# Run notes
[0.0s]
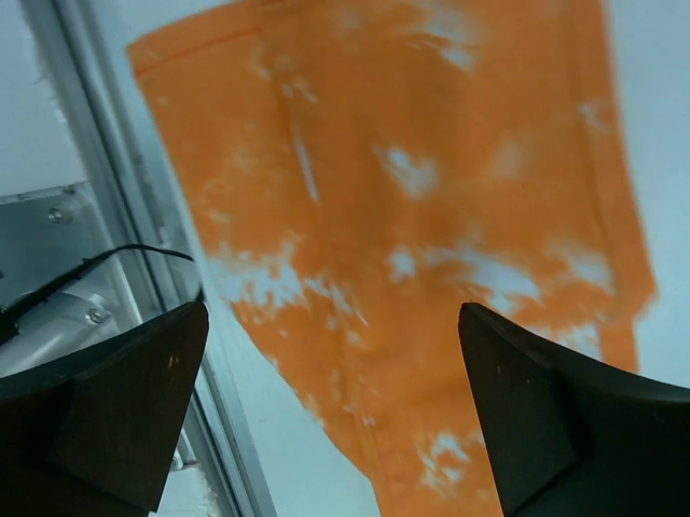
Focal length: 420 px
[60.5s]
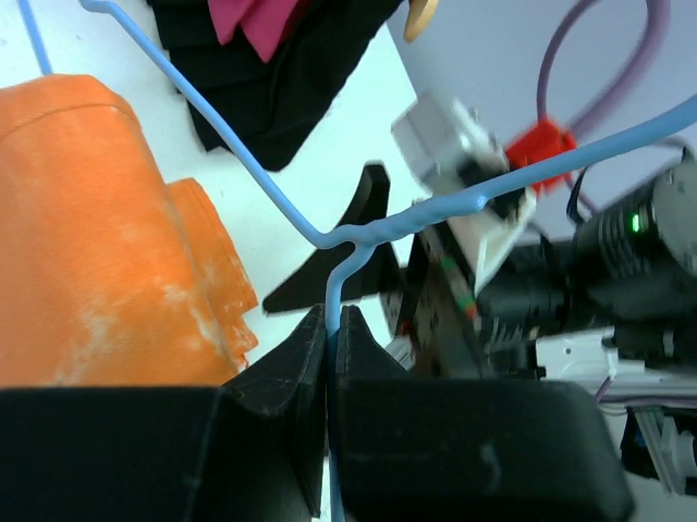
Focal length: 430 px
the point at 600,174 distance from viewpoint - 689mm
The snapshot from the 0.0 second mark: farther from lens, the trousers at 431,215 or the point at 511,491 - The trousers at 431,215
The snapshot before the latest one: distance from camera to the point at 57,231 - 227mm
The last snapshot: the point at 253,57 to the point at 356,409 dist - 457mm
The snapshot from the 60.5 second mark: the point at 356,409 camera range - 33mm
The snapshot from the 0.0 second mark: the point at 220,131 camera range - 209mm
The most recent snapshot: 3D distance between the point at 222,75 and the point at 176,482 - 469mm
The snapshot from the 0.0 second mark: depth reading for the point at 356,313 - 240mm
